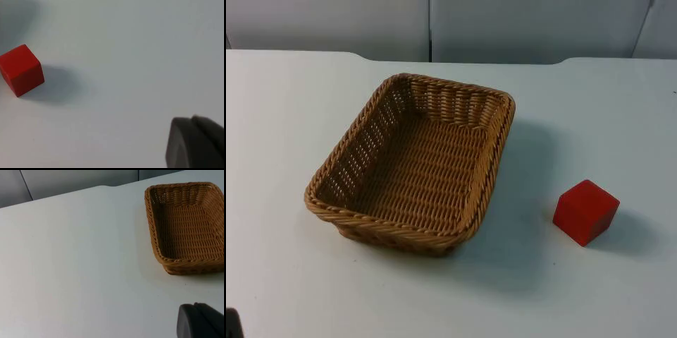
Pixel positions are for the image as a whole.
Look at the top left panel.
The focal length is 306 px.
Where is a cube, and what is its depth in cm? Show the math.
Position in the image: (19, 70)
Edges: (10, 50), (32, 89)
Size in the image = sqrt((32 - 10)^2 + (89 - 50)^2) = 45 px
Physical size ≈ 6.8 cm
Distance from the camera = focal length * physical size / size in the image = 306 * 6.8 / 45 = 46.2 cm
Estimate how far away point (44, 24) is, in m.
0.573
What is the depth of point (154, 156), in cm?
39.8
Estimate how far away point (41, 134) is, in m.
0.427
